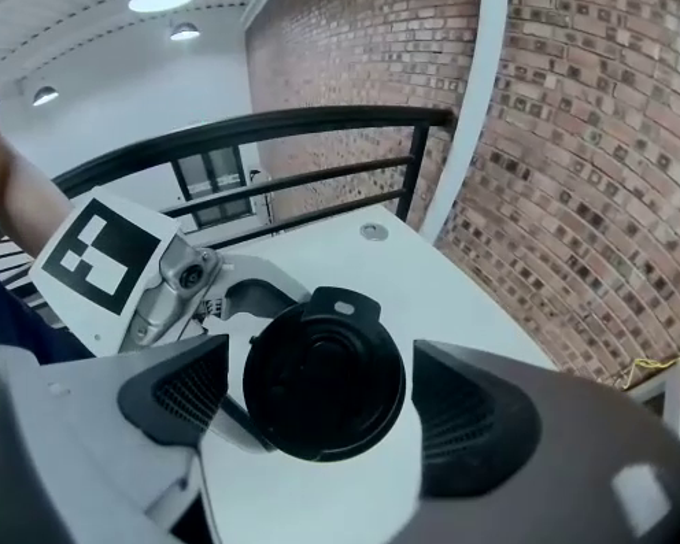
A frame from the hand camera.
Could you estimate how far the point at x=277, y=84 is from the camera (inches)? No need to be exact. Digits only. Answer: 79
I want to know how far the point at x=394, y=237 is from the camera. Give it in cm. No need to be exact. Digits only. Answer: 46
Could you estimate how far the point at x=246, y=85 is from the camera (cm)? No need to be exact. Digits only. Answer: 294
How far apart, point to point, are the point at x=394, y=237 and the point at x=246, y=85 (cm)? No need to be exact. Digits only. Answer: 494
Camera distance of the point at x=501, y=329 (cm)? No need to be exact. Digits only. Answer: 32
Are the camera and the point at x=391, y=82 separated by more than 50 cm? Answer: Yes
